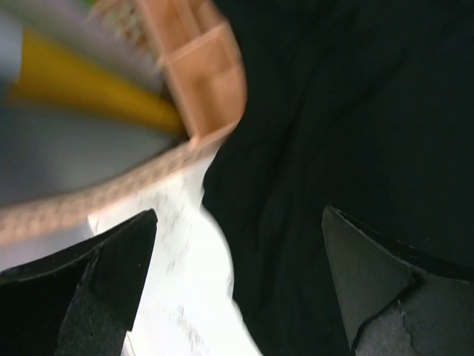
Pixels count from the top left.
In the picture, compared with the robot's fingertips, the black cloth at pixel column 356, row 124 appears higher.
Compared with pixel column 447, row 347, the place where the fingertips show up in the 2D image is higher.
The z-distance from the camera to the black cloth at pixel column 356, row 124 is 307 mm.
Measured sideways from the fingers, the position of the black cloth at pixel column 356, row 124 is 125 mm to the right.
